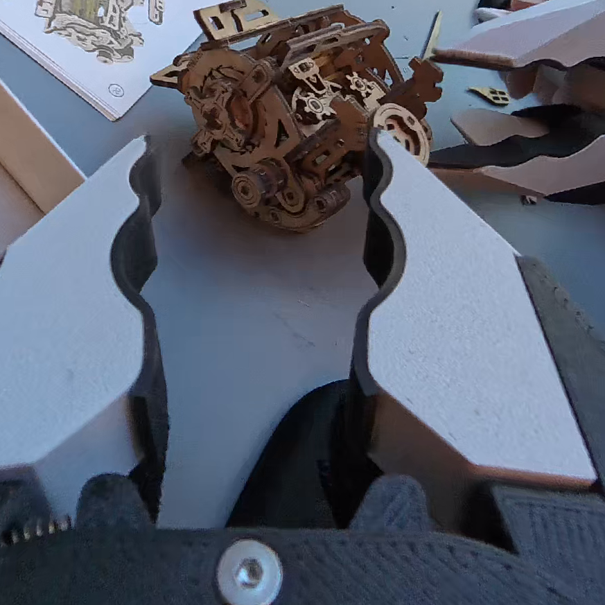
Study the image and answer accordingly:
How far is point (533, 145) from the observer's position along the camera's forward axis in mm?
223

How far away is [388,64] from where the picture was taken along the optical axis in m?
0.191

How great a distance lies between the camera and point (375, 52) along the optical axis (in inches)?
7.33

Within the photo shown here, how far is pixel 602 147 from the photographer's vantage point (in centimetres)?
22.8

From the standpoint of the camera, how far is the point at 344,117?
169 millimetres

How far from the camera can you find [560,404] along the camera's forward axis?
0.075m

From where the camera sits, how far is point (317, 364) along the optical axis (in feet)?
0.744
